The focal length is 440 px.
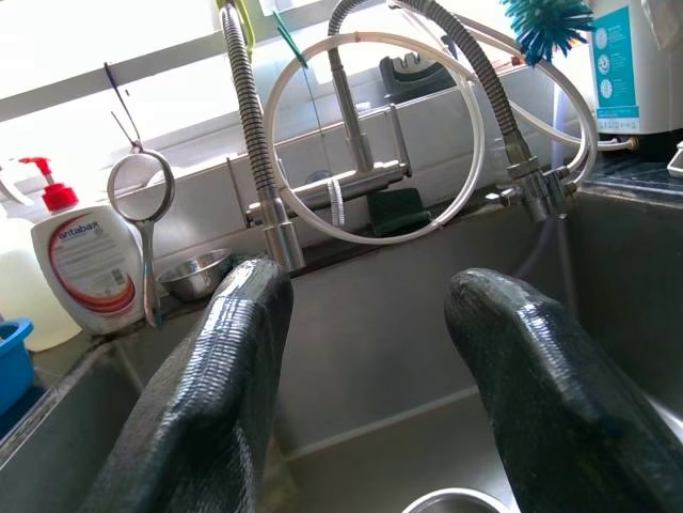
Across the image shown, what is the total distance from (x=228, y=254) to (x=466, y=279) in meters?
0.427

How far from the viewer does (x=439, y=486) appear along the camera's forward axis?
439mm

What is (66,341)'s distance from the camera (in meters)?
0.467

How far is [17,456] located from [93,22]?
459 millimetres

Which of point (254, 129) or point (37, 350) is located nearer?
point (254, 129)

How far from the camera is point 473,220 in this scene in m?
0.483

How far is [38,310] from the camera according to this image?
0.455 metres

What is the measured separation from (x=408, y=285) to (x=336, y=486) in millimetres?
240

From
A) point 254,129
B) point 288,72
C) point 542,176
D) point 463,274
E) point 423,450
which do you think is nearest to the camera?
point 463,274

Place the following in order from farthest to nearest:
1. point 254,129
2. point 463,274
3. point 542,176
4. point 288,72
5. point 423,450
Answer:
point 423,450 → point 288,72 → point 542,176 → point 254,129 → point 463,274

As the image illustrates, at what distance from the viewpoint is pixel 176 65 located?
475 mm

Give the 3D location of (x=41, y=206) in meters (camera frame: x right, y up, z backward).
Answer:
(-0.320, 0.052, -0.437)

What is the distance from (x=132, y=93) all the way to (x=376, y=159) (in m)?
0.295

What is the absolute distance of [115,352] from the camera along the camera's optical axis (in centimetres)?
44.9

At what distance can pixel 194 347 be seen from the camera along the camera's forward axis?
6.3cm

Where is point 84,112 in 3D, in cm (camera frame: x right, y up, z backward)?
(-30.6, 16.7, -48.7)

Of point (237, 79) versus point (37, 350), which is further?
point (37, 350)

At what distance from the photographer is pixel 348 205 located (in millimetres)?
489

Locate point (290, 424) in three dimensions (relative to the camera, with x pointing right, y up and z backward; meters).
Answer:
(-0.070, -0.205, -0.516)

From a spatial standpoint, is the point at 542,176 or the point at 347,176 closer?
the point at 542,176

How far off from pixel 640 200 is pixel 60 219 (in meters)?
0.546

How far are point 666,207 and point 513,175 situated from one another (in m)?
0.126

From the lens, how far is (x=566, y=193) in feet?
1.199
